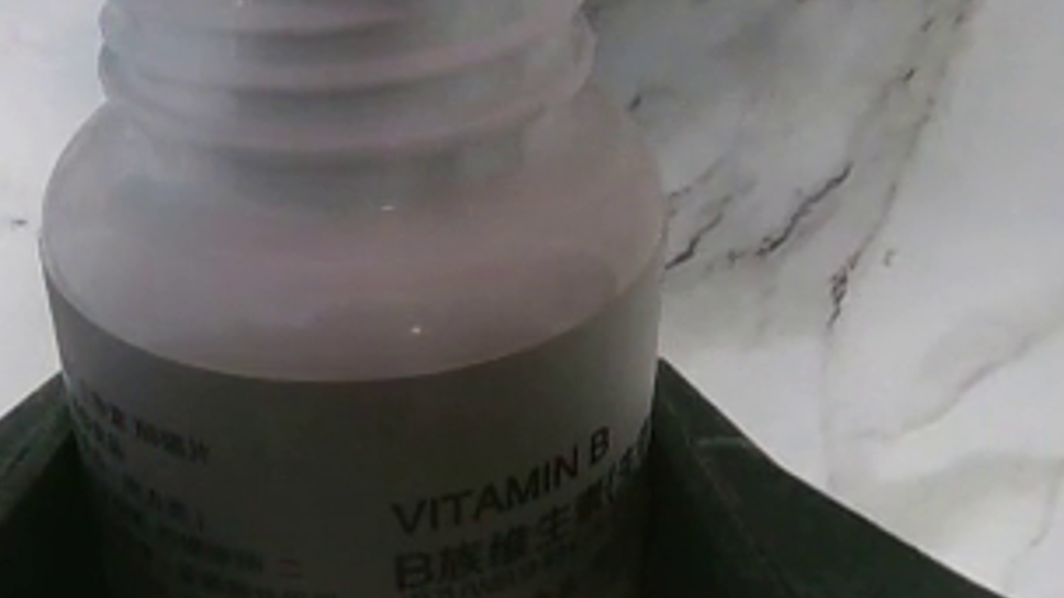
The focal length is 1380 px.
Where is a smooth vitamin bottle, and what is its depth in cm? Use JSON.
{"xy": [351, 215], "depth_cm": 9.3}
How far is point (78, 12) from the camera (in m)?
0.170
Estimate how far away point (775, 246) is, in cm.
17.3
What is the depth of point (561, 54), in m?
0.098
